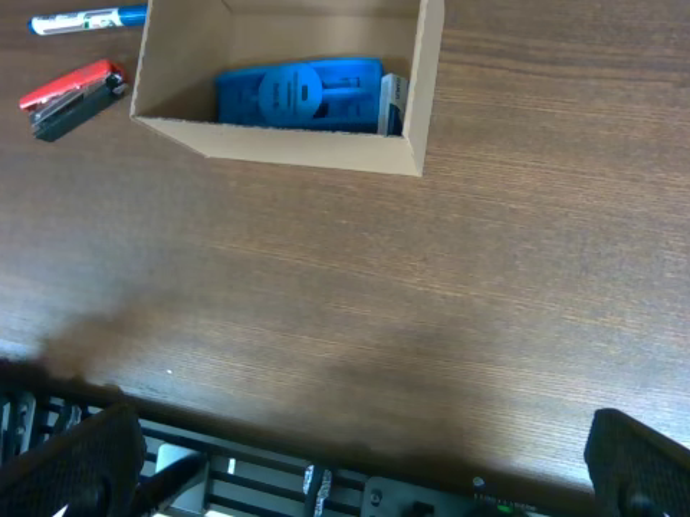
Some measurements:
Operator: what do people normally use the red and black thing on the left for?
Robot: stapling papers together
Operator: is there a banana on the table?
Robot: no, there isn't one
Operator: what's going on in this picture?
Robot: an open cardboard box with a blue item and a small white and blue item inside sits on a brown wood-grain surface, with a stapler and a marker beside it and dark machine parts along the bottom edge.
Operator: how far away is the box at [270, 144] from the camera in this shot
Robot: about 34.3 cm
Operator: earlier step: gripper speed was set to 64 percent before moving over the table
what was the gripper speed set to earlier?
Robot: it was set to 64 percent.
